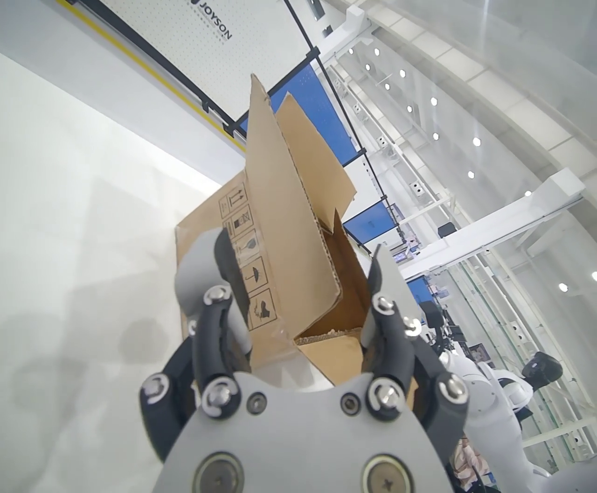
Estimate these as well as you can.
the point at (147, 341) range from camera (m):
0.25
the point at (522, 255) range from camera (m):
5.50
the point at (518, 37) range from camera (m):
3.26
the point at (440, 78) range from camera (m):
5.00
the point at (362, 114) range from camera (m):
6.67
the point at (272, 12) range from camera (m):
1.66
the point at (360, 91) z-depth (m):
6.74
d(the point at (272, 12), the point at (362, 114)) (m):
5.81
